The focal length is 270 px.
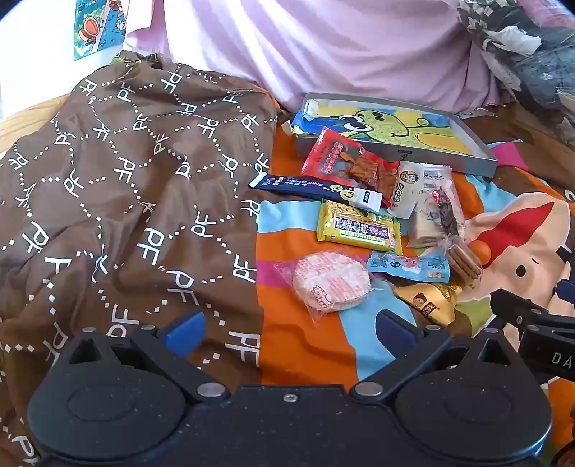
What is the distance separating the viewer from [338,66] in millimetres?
492

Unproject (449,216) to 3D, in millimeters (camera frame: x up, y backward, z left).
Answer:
(41, -306, -208)

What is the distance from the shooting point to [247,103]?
1.247ft

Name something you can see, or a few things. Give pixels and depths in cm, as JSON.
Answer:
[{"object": "blue packet", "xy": [410, 268], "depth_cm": 25.9}, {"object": "round cracker", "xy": [331, 280], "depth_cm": 23.8}, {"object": "brown quilt", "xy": [126, 180], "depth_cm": 27.5}, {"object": "navy stick", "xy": [316, 190], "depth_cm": 33.8}, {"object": "yellow bar", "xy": [359, 228], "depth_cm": 31.4}]

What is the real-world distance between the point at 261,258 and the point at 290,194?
109 millimetres

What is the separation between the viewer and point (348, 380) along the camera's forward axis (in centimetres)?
17.0

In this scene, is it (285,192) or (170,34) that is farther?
(170,34)

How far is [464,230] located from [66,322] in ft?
1.442

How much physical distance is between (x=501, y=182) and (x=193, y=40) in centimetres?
68.6

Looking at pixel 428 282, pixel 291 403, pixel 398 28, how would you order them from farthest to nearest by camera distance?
1. pixel 398 28
2. pixel 428 282
3. pixel 291 403

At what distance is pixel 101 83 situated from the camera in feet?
0.946

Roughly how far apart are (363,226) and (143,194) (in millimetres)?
269

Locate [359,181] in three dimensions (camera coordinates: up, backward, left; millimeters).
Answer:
(91, -357, -96)

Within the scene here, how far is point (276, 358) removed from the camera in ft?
0.572

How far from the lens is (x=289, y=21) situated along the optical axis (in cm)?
43.7

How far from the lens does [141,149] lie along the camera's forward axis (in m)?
0.305

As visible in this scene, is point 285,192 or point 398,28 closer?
point 285,192

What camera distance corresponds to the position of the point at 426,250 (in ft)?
1.005
